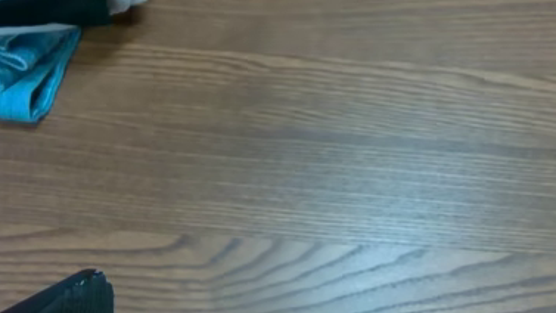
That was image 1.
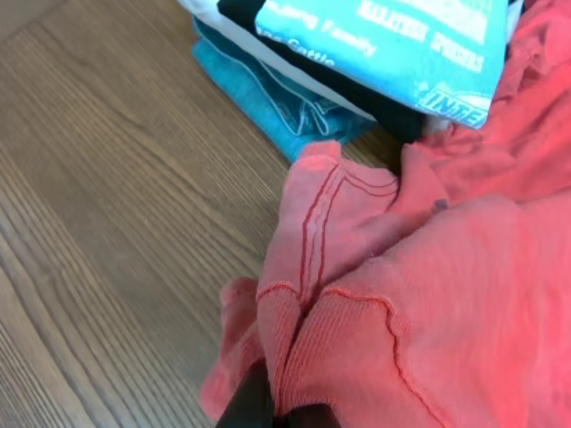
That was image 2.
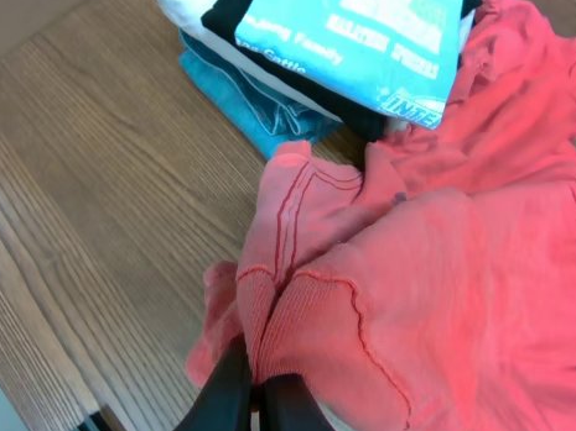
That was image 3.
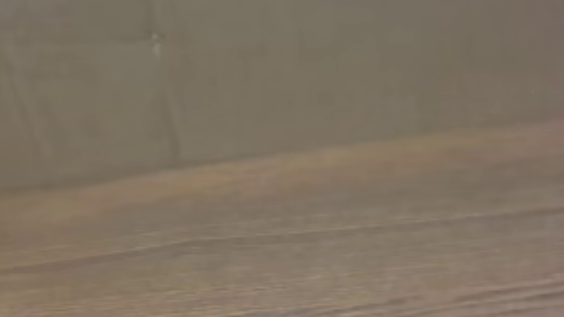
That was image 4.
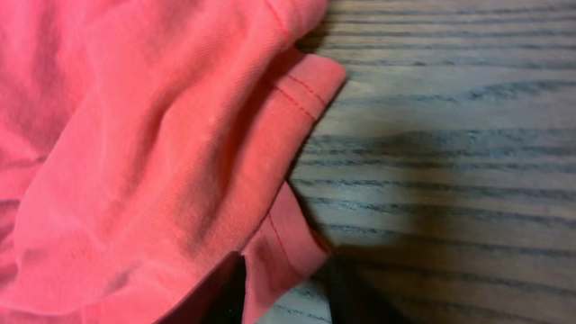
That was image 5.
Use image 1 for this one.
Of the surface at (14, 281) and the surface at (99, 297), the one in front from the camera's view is the surface at (99, 297).
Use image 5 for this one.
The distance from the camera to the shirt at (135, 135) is 0.118 metres.
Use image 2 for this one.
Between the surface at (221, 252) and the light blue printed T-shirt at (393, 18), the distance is 0.236 metres.
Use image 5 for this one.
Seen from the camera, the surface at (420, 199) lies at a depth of 0.093 metres.
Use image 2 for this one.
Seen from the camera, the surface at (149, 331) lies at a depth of 0.390 metres.
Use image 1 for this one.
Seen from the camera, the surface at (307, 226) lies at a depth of 0.371 metres.
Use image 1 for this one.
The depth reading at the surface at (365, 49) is 0.423 metres.
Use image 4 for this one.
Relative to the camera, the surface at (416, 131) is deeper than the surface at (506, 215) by 0.154 metres.
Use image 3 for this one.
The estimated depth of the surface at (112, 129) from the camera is 0.437 metres.
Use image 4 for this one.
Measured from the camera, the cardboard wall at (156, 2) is 0.570 metres away.
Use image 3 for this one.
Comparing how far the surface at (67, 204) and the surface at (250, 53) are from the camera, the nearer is the surface at (250, 53).
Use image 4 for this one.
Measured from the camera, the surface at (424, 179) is 0.547 metres away.
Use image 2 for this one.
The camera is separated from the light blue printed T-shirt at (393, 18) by 0.305 metres.
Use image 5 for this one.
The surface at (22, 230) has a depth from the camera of 0.153 metres.
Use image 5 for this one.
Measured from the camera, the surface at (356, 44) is 0.101 metres away.
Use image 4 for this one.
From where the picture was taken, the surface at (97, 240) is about 0.524 metres away.
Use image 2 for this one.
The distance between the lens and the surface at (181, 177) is 0.434 metres.
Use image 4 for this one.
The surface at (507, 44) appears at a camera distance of 0.602 metres.
